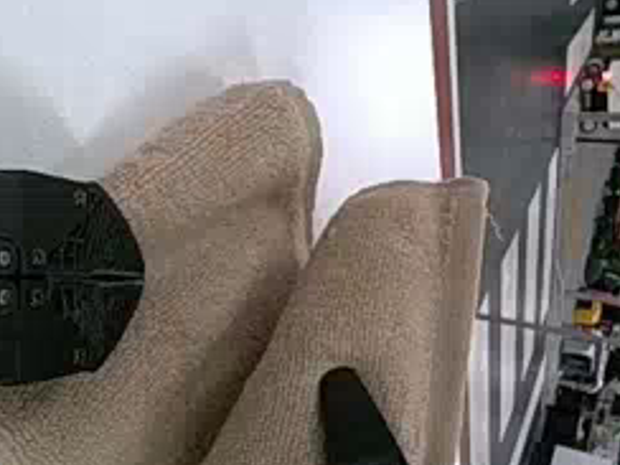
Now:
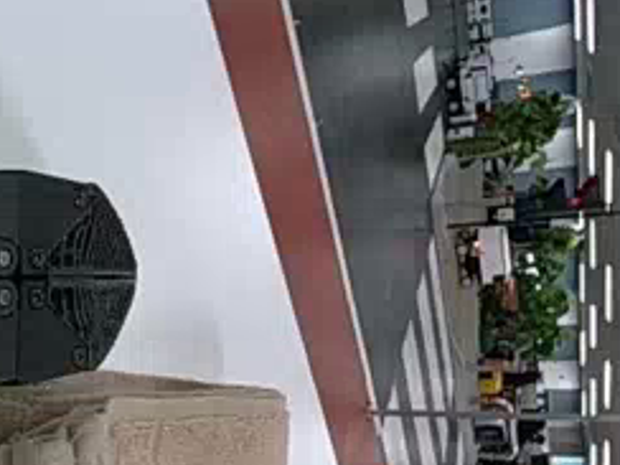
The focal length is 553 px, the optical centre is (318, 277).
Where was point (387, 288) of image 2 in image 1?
[499, 194]
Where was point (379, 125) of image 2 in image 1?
[524, 14]
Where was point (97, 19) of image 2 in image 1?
out of view
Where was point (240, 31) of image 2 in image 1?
out of view
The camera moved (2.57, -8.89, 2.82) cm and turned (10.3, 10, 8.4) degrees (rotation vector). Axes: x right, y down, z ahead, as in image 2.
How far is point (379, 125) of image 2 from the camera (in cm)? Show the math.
In image 1: (524, 14)
Lens distortion: small
Corrected for the turn = (524, 14) rotated by (-10.3, -10, -8.4) degrees = (381, 118)
Parallax in y = 118 - 125 = -7 px, too small to triangulate
Depth ≈ 435.6 cm
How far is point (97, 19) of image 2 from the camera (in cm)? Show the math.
In image 1: out of view, so can't triangulate
Depth ≈ 25.4 cm
